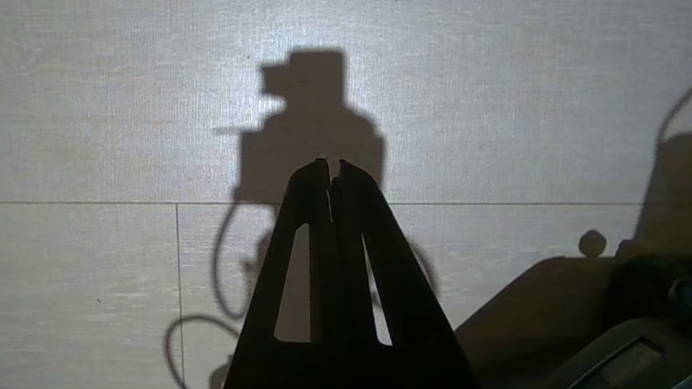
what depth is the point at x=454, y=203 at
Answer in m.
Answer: 0.537 meters.
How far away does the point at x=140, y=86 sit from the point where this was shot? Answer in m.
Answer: 0.488 meters.
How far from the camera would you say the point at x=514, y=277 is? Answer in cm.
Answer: 55.6 centimeters.
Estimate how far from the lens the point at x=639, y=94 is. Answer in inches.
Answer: 21.1 inches.
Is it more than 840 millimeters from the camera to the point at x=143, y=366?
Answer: No.
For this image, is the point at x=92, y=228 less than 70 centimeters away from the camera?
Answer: Yes.
